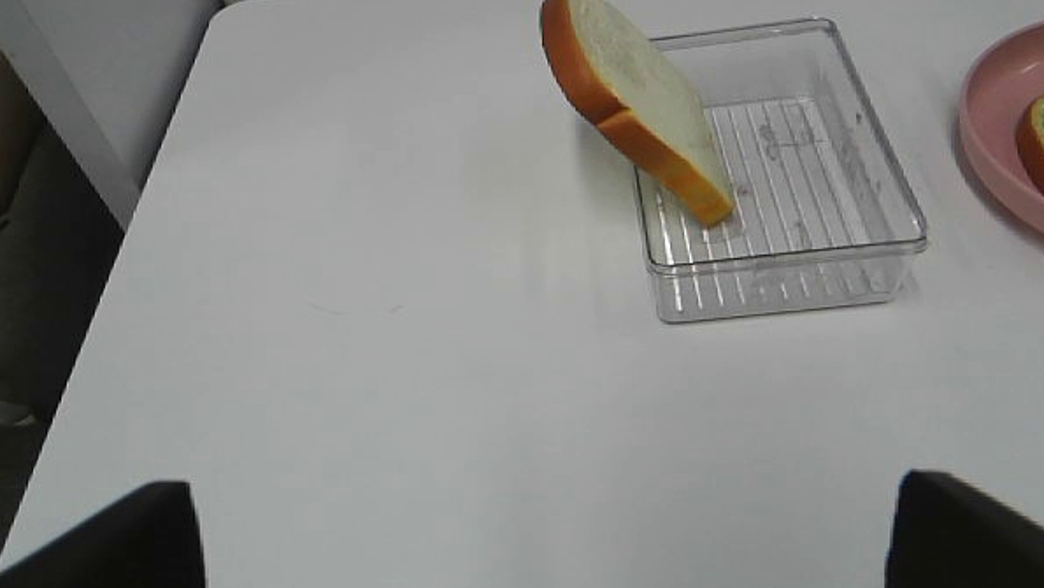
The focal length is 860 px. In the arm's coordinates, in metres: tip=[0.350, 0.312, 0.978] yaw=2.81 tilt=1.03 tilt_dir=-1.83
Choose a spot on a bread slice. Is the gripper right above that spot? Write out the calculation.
Bread slice: at (614, 76)
Where the gripper would land: below the picture
Gap right in the picture ~ 0.021 m
Gap up in the picture ~ 0.308 m
Picture right, in the arm's axes = (cos(yaw), sin(yaw)) = (cos(2.81), sin(2.81)) = (-0.946, 0.326)
Picture up, in the arm's axes = (-sin(yaw), cos(yaw)) = (-0.326, -0.946)
Move = gap right * picture right + gap up * picture up = 0.021 * (-0.946, 0.326) + 0.308 * (-0.326, -0.946) = (-0.120, -0.285) m
Target = tip + move = (0.350, 0.312) + (-0.120, -0.285) = (0.230, 0.027) m
Distance to move = sqrt((-0.120)**2 + (-0.285)**2) = 0.309 m
Lined up (within 0.02 m)? 0.309 >= 0.02, so no
